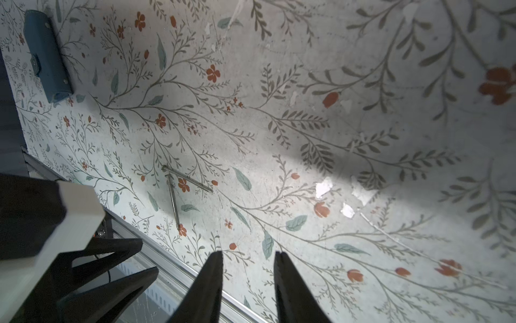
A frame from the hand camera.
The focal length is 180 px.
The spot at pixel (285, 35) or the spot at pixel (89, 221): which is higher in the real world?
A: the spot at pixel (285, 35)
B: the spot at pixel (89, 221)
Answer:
B: the spot at pixel (89, 221)
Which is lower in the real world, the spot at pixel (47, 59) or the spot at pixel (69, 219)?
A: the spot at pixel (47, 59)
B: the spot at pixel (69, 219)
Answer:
A: the spot at pixel (47, 59)
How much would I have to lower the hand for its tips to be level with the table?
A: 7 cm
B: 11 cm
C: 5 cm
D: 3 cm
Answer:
A: 7 cm
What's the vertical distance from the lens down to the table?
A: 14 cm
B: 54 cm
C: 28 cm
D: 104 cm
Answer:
A: 14 cm
